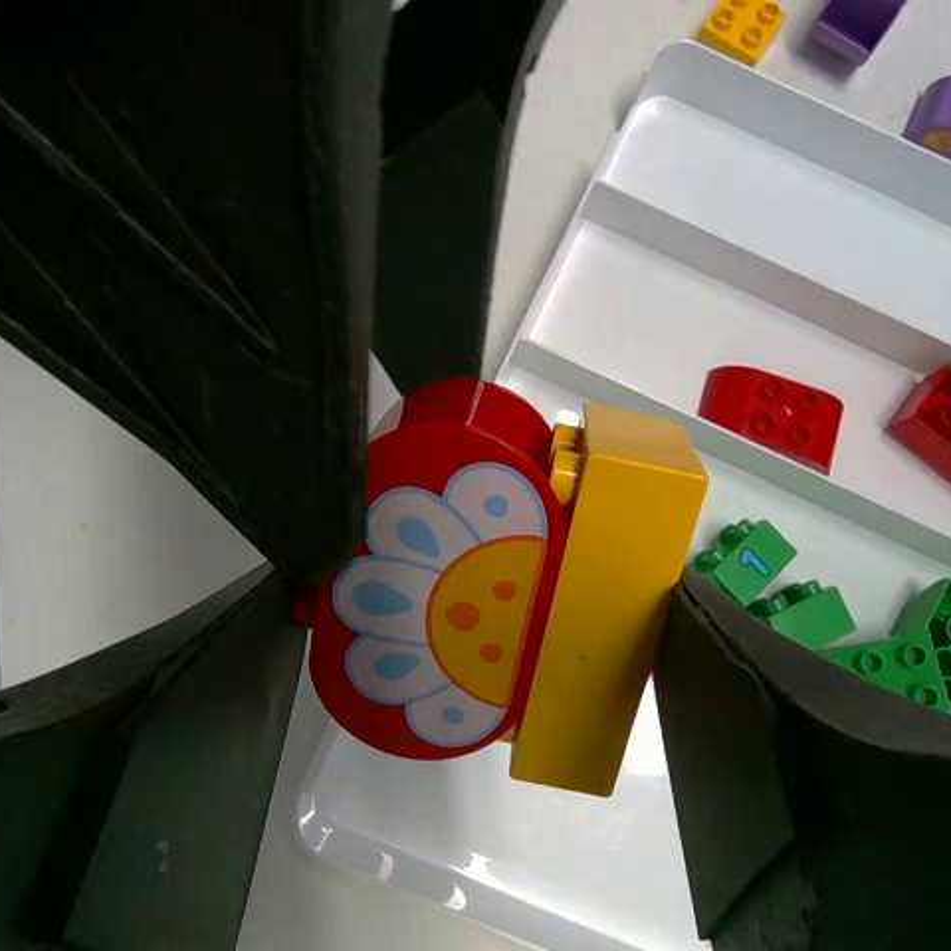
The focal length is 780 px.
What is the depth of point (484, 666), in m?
0.130
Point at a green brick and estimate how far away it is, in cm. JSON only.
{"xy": [809, 613], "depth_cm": 30.5}
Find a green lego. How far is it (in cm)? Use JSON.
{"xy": [745, 555], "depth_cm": 30.7}
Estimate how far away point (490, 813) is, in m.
0.314
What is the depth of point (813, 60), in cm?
39.0
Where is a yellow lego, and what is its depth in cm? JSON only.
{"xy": [640, 484], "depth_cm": 11.9}
